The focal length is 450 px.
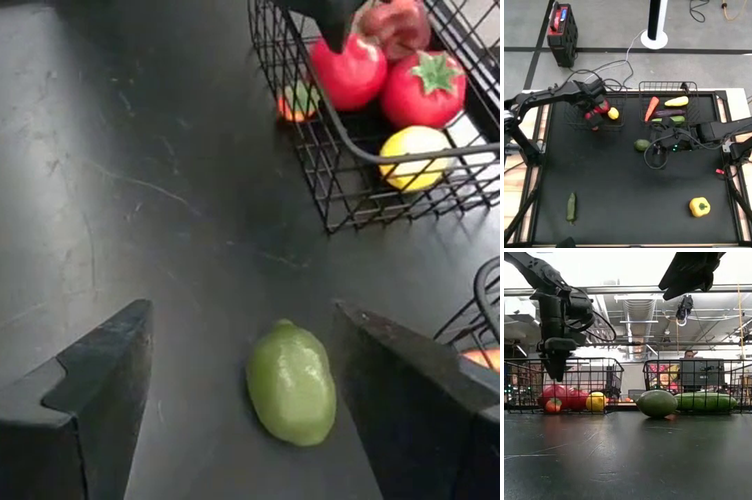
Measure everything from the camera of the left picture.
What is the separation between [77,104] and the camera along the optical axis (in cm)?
40.5

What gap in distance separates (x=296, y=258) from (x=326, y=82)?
6.36 inches

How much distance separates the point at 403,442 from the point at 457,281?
329mm

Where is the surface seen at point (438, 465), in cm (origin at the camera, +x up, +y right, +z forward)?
(-3.2, 2.8, 6.9)

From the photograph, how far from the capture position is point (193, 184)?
0.382 m

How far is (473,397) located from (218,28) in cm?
49.5

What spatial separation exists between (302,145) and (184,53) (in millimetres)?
160

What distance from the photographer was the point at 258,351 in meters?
0.291

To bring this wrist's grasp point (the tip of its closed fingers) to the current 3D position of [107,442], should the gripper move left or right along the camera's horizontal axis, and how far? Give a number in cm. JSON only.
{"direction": "left", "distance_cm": 2.3}

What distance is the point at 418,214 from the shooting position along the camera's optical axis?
15.73 inches

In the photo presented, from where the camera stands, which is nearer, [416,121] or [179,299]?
[179,299]

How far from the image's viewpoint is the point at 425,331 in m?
0.351

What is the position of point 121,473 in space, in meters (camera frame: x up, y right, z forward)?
(-0.040, -0.023, 0.078)

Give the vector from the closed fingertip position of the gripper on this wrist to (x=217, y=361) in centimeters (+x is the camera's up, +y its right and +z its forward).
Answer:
(-6.0, -2.4, 20.6)

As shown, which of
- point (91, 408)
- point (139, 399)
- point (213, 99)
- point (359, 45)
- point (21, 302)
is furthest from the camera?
point (213, 99)

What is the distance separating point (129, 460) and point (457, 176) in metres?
0.413

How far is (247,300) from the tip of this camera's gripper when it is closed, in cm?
23.1

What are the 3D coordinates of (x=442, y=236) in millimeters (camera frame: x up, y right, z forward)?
(11, 161, 394)

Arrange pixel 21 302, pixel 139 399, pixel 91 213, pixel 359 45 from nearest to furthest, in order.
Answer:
1. pixel 139 399
2. pixel 21 302
3. pixel 91 213
4. pixel 359 45

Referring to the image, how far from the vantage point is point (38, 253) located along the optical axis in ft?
1.090

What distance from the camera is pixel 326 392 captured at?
27.6cm

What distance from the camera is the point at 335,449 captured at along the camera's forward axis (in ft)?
0.988

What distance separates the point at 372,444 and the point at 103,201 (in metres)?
0.318

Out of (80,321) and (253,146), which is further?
(253,146)

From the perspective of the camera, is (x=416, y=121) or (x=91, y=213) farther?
(x=416, y=121)

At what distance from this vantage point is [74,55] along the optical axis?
1.424ft

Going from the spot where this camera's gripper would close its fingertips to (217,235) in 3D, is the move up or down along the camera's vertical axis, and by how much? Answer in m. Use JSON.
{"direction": "up", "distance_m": 0.029}
